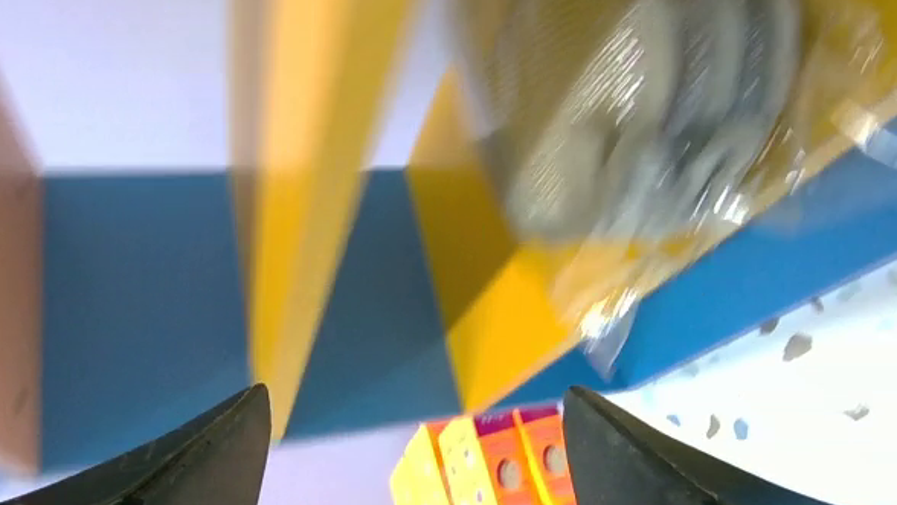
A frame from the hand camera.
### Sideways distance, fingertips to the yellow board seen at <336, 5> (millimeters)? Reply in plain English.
Seen from the wrist camera, the yellow board seen at <336, 5> is offset from the fingertips by 12 mm left.

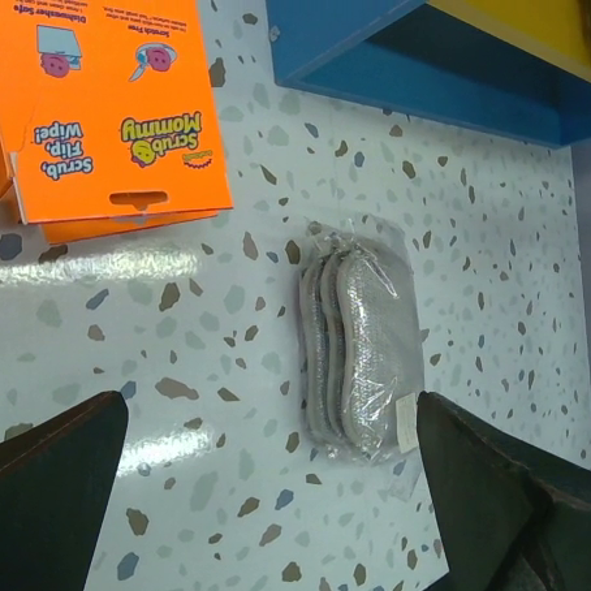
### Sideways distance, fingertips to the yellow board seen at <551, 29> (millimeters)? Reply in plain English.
Seen from the wrist camera, the yellow board seen at <551, 29> is offset from the fingertips by 203 mm right.

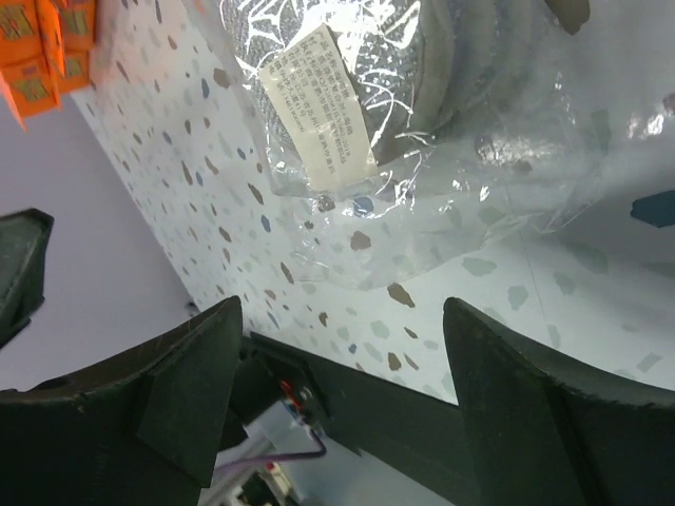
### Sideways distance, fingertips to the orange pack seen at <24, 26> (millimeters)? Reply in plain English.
Seen from the wrist camera, the orange pack seen at <24, 26> is offset from the fingertips by 261 mm left.

